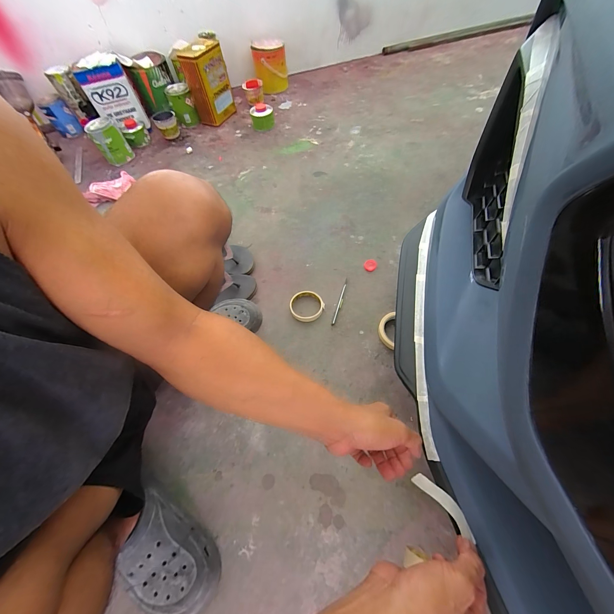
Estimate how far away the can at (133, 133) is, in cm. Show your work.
Opposite edges: (126, 118), (144, 147)
Physical span across the view ~ 14.6 cm
Apparent span = sqrt((144 - 126)**2 + (147 - 118)**2) = 34 px
Focal length ~ 270 px
Depth = focal length * physical span / apparent span = 270 * 14.6 / 34 = 115.9 cm
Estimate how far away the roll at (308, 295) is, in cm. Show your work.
Opposite edges: (289, 306), (324, 306)
Physical span across the view ~ 9.2 cm
Apparent span = 324 - 289 = 35 px
Depth = focal length * physical span / apparent span = 270 * 9.2 / 35 = 71.0 cm
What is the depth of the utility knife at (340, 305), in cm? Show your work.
Opposite edges: (347, 279), (331, 326)
Physical span across the view ~ 13.0 cm
Apparent span = sqrt((347 - 331)**2 + (326 - 279)**2) = 50 px
Depth = focal length * physical span / apparent span = 270 * 13.0 / 50 = 70.2 cm
